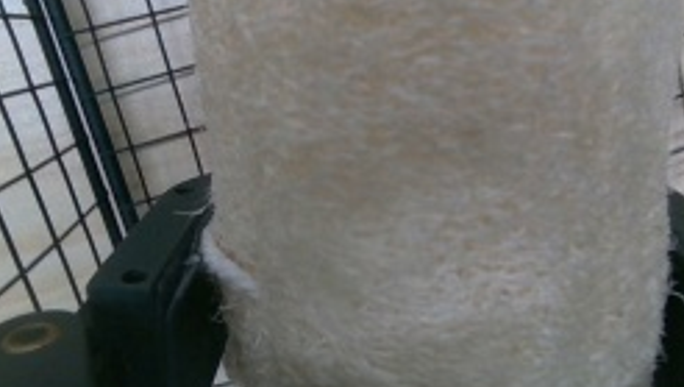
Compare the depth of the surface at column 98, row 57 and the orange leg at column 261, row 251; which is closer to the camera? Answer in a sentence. I don't see an orange leg.
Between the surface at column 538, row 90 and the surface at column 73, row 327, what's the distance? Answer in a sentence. The segment joining the surface at column 538, row 90 and the surface at column 73, row 327 has a length of 6cm.
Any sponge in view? Yes.
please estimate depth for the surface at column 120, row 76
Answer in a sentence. The camera sees the surface at column 120, row 76 at a depth of 13cm.
